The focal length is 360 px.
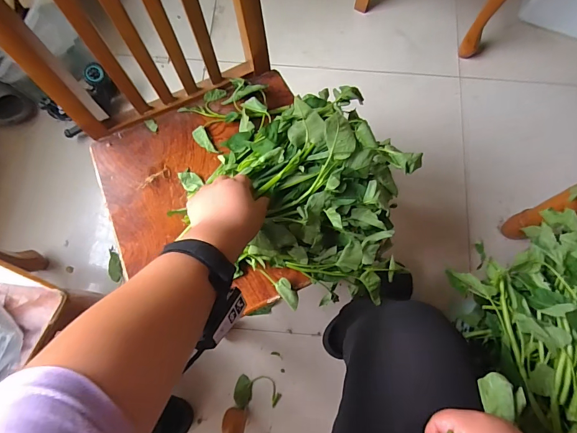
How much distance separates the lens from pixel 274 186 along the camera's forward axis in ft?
1.746

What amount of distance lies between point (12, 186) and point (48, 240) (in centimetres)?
20.5

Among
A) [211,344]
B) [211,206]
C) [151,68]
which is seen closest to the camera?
[211,344]

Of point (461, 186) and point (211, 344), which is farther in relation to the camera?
point (461, 186)

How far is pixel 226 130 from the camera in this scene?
2.033 ft

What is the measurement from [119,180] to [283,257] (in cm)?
30.4

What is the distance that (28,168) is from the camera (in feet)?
3.395

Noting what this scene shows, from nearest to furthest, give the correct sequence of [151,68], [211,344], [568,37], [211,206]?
[211,344] < [211,206] < [151,68] < [568,37]

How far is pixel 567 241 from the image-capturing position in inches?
24.59

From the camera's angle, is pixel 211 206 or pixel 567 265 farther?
pixel 567 265

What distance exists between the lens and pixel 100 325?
246 mm

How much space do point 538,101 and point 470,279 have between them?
2.343ft

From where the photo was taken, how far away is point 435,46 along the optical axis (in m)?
1.136

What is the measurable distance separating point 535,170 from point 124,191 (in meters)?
1.100

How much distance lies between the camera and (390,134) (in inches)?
44.69

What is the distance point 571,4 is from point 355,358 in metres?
1.344

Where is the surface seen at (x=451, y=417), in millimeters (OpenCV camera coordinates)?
(158, 195, 348)

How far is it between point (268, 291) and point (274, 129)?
0.244 meters

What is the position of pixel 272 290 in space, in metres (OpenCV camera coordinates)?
(-0.025, 0.111, 0.535)

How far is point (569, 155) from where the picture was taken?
1.038 m

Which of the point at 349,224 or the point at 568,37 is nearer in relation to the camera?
the point at 349,224

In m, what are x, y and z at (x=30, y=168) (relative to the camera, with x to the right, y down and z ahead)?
(-0.743, -0.139, 1.034)

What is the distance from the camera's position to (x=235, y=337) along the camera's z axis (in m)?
0.918
